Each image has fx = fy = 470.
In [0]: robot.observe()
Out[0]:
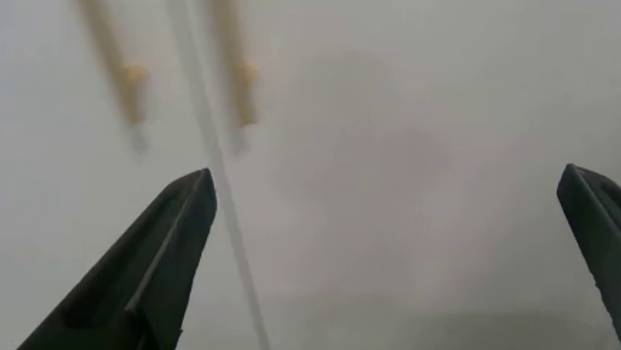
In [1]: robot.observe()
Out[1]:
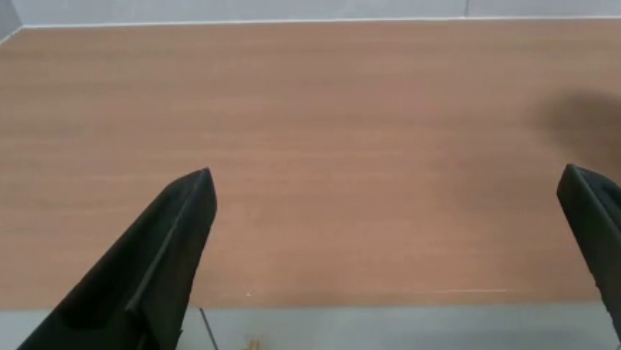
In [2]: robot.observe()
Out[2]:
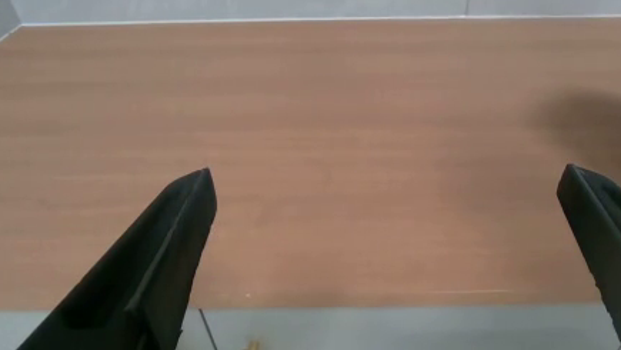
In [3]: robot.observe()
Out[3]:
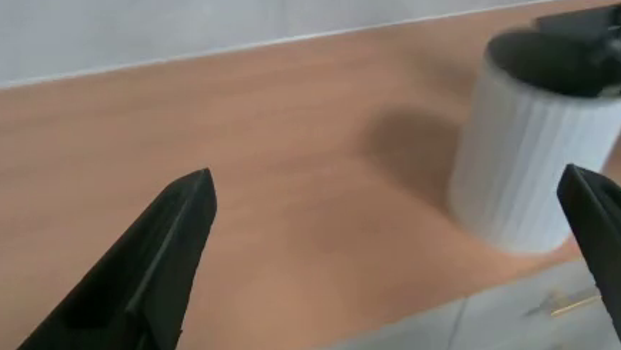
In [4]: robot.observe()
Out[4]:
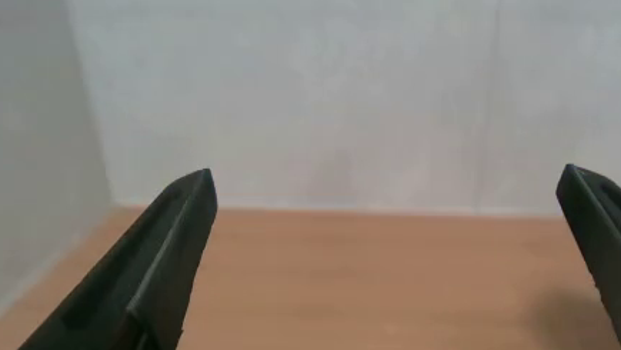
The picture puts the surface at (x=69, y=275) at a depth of 82 cm.
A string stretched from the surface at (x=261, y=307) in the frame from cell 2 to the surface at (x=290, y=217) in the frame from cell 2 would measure 10 cm.
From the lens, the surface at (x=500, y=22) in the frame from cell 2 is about 81 cm away.
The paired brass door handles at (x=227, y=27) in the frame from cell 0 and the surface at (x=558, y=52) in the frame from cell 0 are 22 cm apart.
